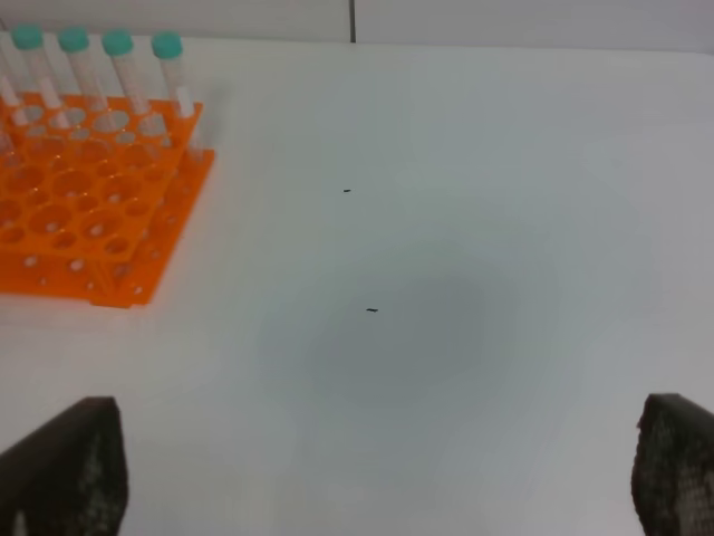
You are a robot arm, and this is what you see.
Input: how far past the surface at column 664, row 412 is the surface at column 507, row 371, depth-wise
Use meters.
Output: 0.327m.
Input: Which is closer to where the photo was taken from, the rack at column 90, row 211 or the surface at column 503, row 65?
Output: The rack at column 90, row 211.
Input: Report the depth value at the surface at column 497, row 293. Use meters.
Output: 0.479m.
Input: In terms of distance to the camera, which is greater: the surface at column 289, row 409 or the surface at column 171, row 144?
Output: The surface at column 171, row 144.
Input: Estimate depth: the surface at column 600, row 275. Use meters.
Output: 0.488m.
